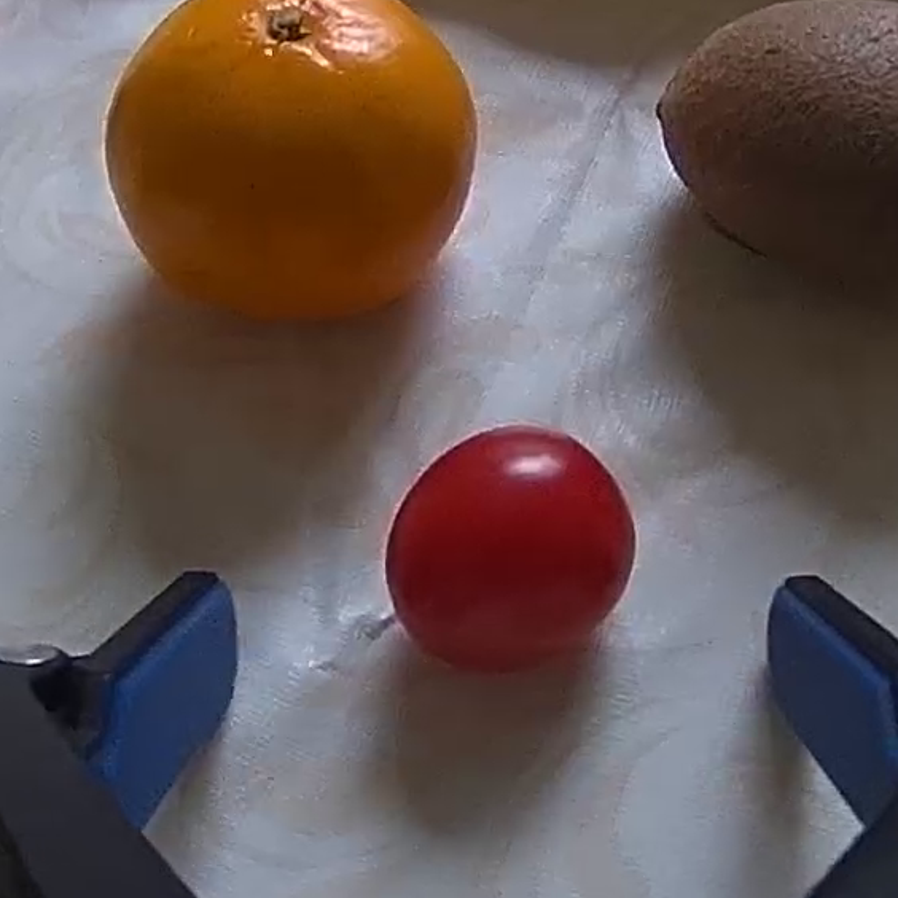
Prompt: To line the kiwi up vertically with the red tomato seen at <518, 540> in the picture, must the kiwi slide to the left?
Response: yes

Prompt: Of the left or right border of the picture, which does the kiwi sit nearer to?
Response: right

Prompt: If the gripper ignored the item closer to the image's bottom edge, which of the red tomato seen at <518, 540> or the kiwi would it pick?
Response: the kiwi

